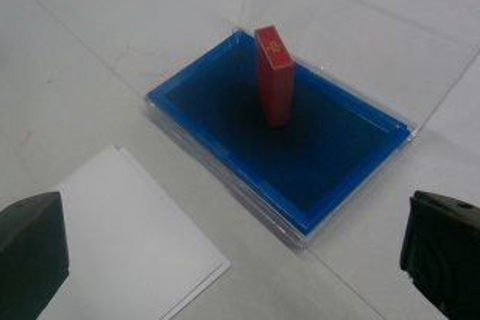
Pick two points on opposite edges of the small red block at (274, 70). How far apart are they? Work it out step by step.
Physical size ~ 5.0 cm
Edge pixels: (273, 27), (276, 125)
Size in the image = sqrt((276 - 273)**2 + (125 - 27)**2) = 98 px
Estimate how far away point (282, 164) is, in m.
0.18
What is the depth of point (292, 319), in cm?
15.5
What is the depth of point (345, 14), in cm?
25.4
